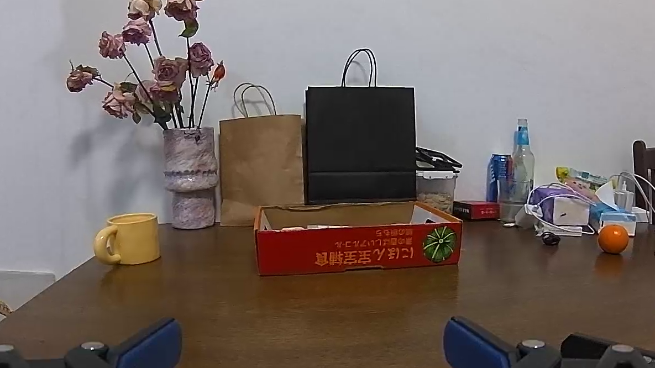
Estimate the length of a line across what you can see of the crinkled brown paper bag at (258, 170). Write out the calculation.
Actual size ≈ 21.1 cm
Endpoints: (219, 171), (303, 170)
Apparent size = √((303 − 219)² + (171 − 170)²) = 84 px
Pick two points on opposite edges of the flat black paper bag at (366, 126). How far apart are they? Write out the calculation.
Actual size ≈ 25.3 cm
Endpoints: (306, 127), (415, 126)
Apparent size = √((415 − 306)² + (127 − 126)²) = 109 px
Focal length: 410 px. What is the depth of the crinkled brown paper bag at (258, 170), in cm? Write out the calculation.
Distance from the camera = focal length × actual size ÷ apparent size = 410 × 21.1 ÷ 84 = 103.0 cm
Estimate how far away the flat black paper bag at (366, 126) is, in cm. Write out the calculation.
Distance from the camera = focal length × actual size ÷ apparent size = 410 × 25.3 ÷ 109 = 95.2 cm
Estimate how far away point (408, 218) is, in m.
0.852
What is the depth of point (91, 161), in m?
1.024
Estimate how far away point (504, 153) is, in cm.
106.0
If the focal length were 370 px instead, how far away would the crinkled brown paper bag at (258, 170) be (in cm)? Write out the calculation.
Distance from the camera = focal length × actual size ÷ apparent size = 370 × 21.1 ÷ 84 = 92.9 cm
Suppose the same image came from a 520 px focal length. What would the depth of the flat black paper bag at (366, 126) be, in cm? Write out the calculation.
Distance from the camera = focal length × actual size ÷ apparent size = 520 × 25.3 ÷ 109 = 120.7 cm
